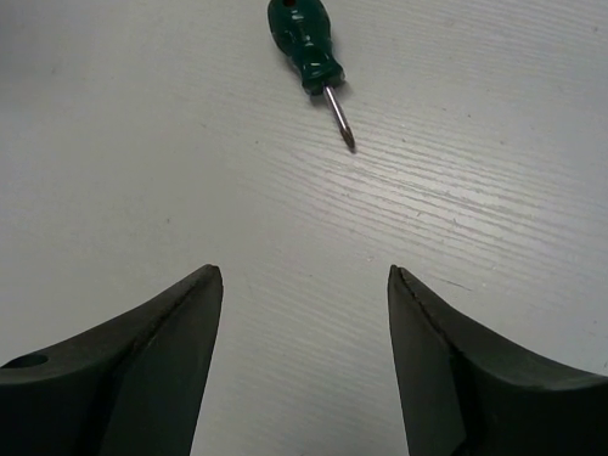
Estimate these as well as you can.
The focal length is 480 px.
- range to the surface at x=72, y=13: 341 mm
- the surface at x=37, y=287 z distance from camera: 310 mm
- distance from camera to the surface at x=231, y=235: 282 mm
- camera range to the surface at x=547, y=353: 229 mm
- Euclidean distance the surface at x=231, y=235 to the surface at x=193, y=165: 51 mm
